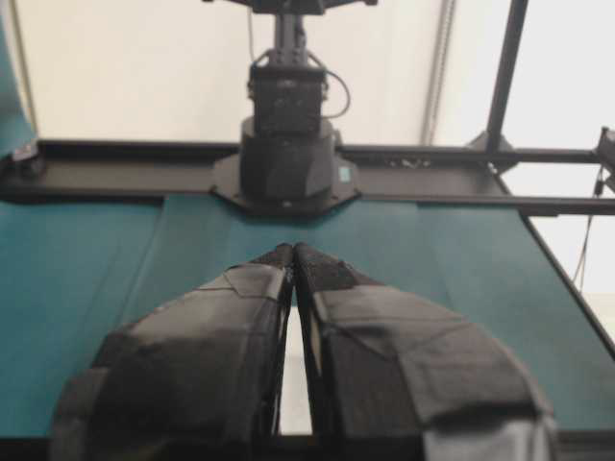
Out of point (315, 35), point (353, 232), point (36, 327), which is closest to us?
point (36, 327)

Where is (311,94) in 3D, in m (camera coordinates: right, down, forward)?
(0.019, -0.161, 0.742)

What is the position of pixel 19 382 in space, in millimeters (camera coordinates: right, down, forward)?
(-251, 142, 552)

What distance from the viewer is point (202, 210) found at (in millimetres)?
823

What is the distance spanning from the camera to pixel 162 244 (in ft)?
2.468

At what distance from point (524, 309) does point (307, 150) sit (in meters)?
0.320

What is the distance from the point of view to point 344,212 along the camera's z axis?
81.9 cm

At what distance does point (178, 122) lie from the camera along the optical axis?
1574 millimetres

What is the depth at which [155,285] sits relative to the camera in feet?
2.213

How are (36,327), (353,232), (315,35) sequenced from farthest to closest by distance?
(315,35) → (353,232) → (36,327)

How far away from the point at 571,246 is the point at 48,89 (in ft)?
4.701

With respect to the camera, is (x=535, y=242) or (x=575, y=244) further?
(x=575, y=244)

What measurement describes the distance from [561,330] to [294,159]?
1.215 ft

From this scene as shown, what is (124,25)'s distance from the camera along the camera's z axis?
145.3 cm

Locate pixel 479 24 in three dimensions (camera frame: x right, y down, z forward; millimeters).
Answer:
(414, -459, 1382)

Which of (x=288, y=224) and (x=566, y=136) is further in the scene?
(x=566, y=136)

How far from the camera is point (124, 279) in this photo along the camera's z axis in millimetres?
699

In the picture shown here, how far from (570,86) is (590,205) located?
2.227ft

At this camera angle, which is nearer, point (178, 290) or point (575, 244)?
point (178, 290)

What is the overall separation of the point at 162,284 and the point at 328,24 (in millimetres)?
949

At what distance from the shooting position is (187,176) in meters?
0.933

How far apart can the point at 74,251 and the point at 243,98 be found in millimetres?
862

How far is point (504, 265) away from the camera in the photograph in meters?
0.724
